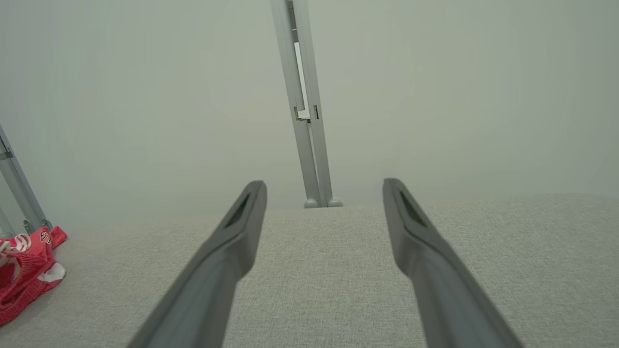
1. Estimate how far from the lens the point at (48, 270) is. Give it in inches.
Looks like 16.7 inches.
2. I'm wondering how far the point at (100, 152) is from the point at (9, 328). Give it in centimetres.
It comes to 68.9 centimetres.
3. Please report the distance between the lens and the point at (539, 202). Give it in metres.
Depth: 0.439 metres.
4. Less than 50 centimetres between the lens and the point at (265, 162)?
No.
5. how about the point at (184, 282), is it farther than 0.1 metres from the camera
No.
